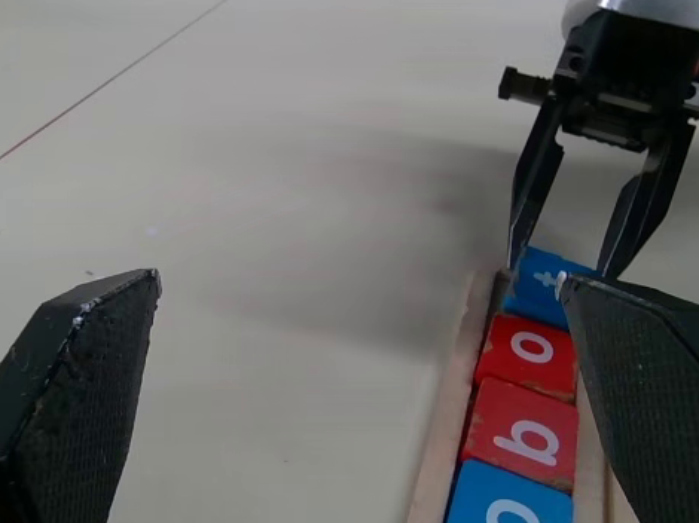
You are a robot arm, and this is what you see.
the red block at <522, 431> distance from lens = 17.9 centimetres.
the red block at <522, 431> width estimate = 3.2 centimetres.
